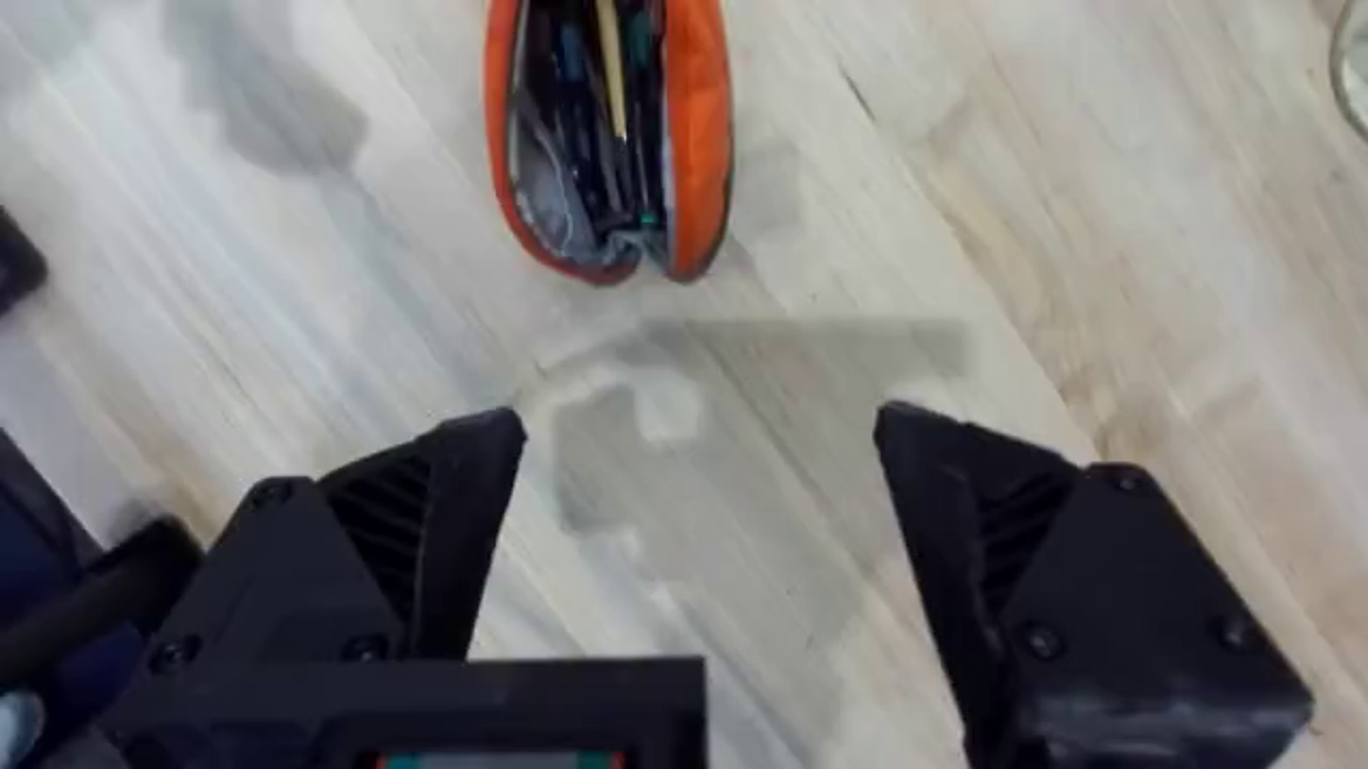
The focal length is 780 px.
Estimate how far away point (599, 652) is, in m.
0.413
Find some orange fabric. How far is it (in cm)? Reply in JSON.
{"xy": [695, 33], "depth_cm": 28.4}
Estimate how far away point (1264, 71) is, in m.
0.390
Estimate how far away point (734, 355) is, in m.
0.399
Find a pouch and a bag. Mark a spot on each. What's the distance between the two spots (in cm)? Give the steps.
Pouch: pixel (543, 201), depth: about 33.6 cm
Bag: pixel (605, 67), depth: about 34.4 cm
Difference across the image: about 6.6 cm
Depth difference = 34.4 - 33.6 = 0.8 cm
Distance = sqrt(difference across the image^2 + depth difference^2) = sqrt(6.6^2 + 0.8^2) = 6.6 cm
